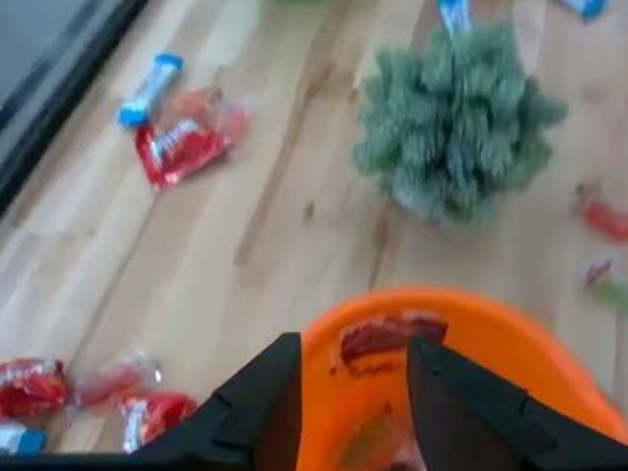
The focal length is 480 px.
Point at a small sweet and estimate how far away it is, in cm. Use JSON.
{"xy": [22, 390], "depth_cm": 34.2}
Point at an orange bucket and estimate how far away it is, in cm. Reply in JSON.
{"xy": [493, 335], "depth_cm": 24.4}
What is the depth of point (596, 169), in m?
0.42
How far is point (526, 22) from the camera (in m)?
0.51
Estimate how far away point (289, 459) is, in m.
0.08
